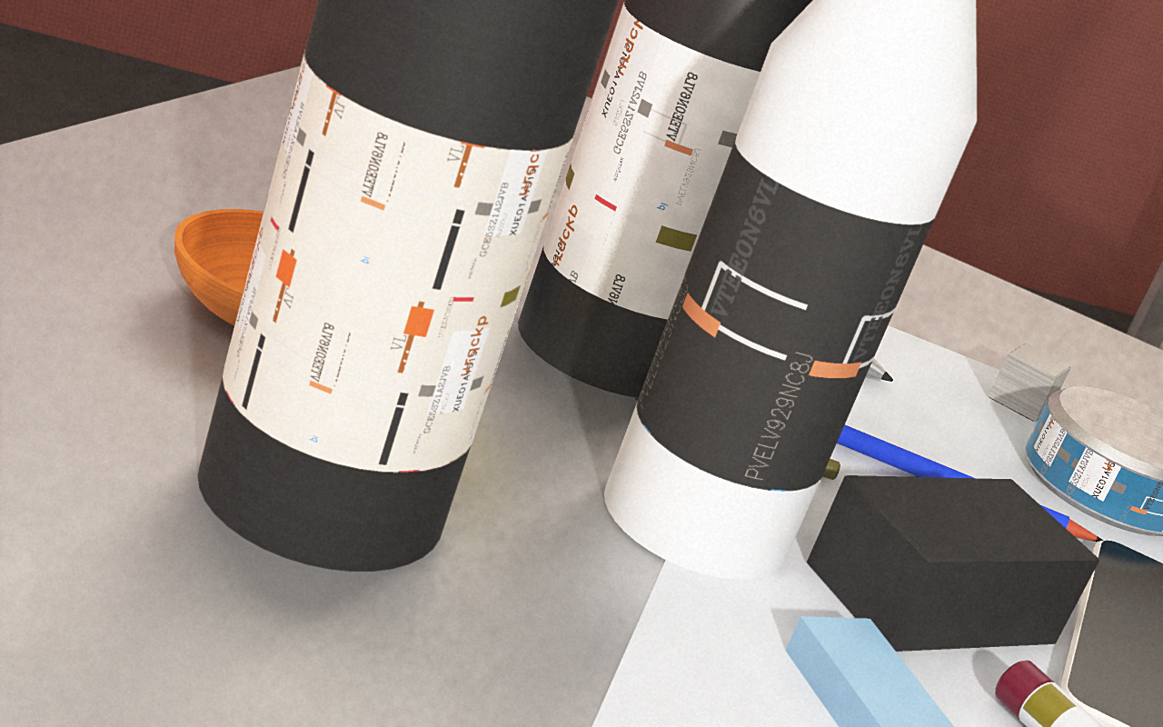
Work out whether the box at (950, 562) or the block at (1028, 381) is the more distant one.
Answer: The block
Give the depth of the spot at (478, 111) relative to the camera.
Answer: 499 millimetres
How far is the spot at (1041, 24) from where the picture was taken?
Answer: 3855 millimetres
